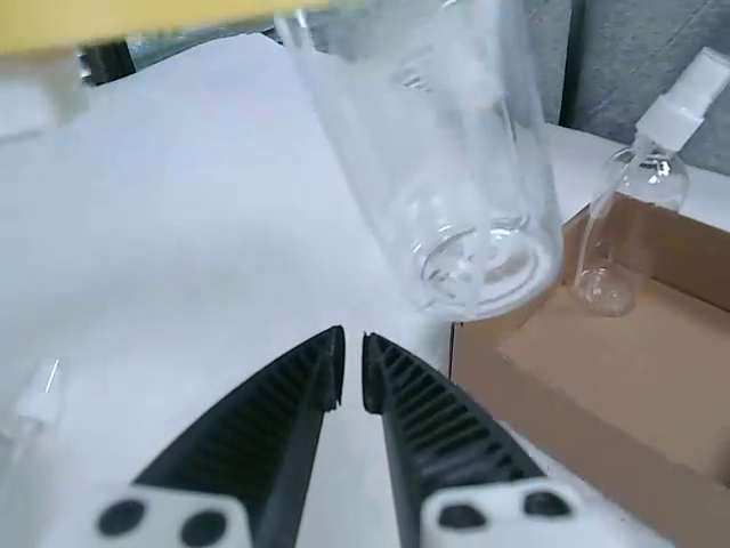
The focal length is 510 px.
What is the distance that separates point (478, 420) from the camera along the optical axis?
0.324ft

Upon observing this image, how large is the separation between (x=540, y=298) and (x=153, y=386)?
23.6 cm

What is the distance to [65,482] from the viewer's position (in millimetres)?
245

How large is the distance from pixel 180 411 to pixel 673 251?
0.976 feet

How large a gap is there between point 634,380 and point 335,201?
0.248 meters

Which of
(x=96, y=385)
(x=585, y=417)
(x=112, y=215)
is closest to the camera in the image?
(x=585, y=417)

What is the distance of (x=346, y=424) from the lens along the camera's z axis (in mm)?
265

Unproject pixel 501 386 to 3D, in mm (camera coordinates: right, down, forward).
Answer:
(58, 52, 236)

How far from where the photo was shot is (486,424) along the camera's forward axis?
97 mm

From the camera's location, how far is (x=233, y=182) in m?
0.436

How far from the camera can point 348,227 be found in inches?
15.32

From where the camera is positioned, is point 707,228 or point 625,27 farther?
point 625,27

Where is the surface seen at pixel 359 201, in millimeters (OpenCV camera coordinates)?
(-12, -59, 417)

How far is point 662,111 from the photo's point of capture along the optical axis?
9.42 inches

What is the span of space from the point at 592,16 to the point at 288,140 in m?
0.290

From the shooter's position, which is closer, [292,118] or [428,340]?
[428,340]

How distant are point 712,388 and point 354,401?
0.646 ft

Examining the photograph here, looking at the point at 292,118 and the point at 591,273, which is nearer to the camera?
the point at 591,273

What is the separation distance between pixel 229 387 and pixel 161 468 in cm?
20.5

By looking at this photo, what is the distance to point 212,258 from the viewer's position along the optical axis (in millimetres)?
362

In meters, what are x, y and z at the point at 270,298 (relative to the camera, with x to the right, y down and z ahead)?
(-0.067, 0.016, 0.332)

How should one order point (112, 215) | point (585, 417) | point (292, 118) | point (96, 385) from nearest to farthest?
point (585, 417) < point (96, 385) < point (112, 215) < point (292, 118)

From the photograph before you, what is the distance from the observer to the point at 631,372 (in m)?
0.293
